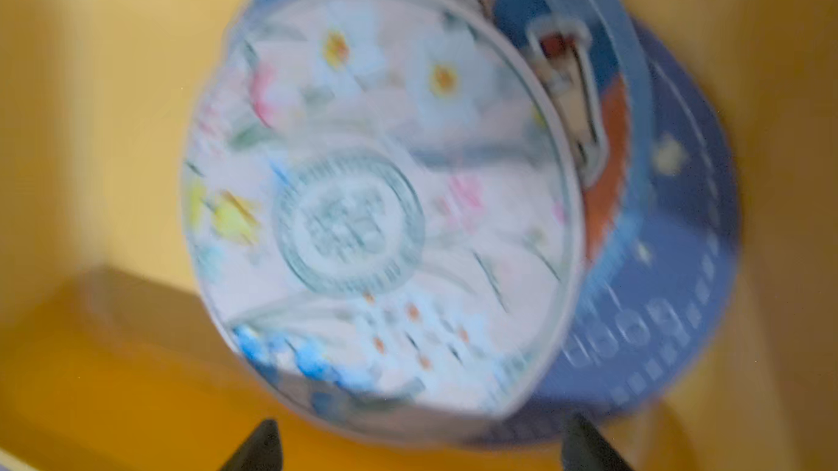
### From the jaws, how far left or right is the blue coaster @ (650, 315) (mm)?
83 mm to the right

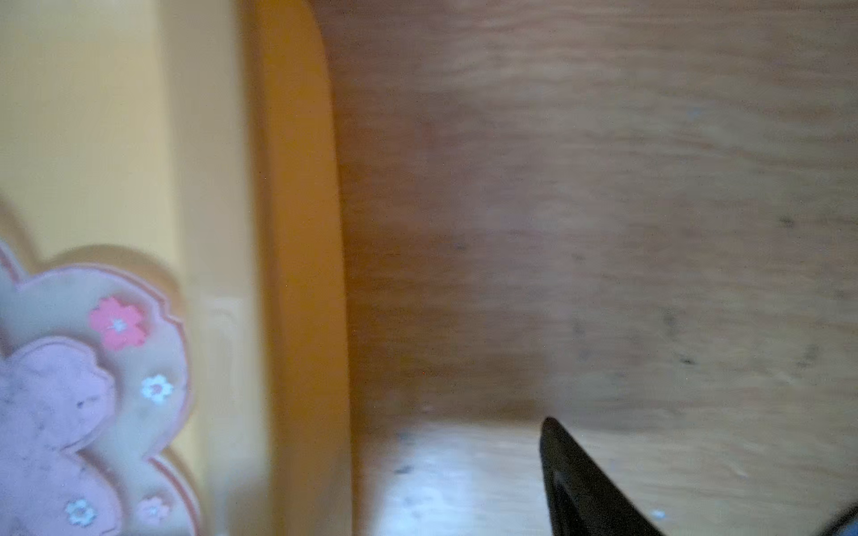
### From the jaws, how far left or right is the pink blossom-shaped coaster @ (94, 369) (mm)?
114 mm to the left

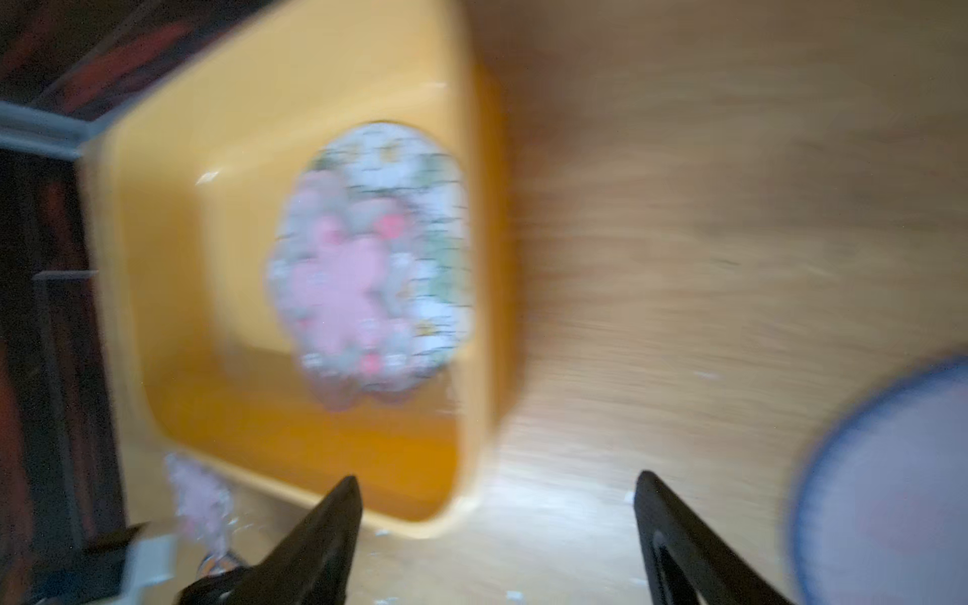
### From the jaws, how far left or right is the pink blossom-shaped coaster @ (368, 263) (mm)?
86 mm to the left

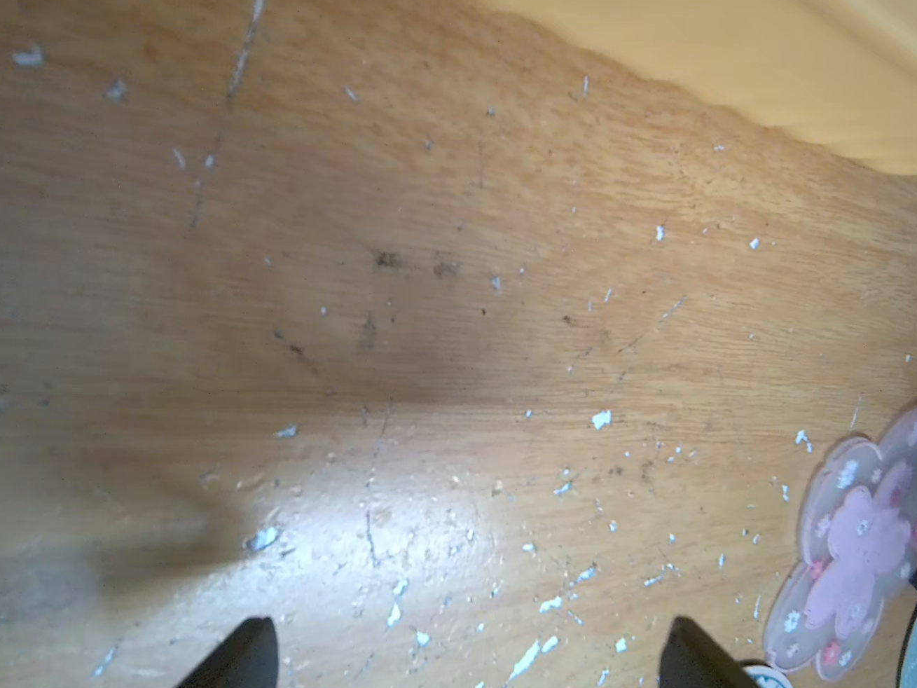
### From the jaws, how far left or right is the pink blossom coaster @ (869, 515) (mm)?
229 mm to the right

